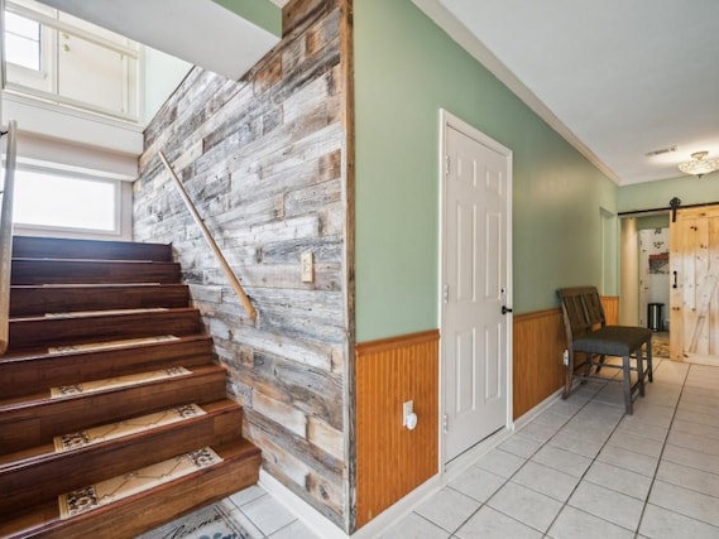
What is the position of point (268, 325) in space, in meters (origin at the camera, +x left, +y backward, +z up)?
(0.50, -2.07, -0.31)

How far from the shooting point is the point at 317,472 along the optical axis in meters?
1.76

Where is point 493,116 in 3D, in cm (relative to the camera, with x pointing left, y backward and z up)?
(-94, -253, 106)

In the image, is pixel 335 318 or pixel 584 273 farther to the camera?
pixel 584 273

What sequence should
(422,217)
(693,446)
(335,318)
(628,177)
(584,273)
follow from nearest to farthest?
(335,318) < (422,217) < (693,446) < (584,273) < (628,177)

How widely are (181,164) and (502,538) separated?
3.34 meters

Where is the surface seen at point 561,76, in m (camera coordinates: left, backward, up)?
(-1.47, -2.61, 1.40)

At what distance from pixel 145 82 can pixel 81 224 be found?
185 cm

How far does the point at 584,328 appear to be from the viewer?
11.8 feet

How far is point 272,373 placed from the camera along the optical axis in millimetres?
2041

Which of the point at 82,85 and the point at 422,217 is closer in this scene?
the point at 422,217

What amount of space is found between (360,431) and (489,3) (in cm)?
224

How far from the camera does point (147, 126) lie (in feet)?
13.8

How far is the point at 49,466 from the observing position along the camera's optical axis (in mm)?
1715

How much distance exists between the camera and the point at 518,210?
2834mm

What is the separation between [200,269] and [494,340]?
2265mm

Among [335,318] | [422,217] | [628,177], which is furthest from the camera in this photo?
[628,177]

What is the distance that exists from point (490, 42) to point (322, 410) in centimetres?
234

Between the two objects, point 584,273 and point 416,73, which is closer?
point 416,73

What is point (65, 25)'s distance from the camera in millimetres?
4058

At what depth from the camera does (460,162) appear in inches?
88.1

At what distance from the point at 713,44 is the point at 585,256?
7.48 ft

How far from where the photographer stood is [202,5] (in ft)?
5.45
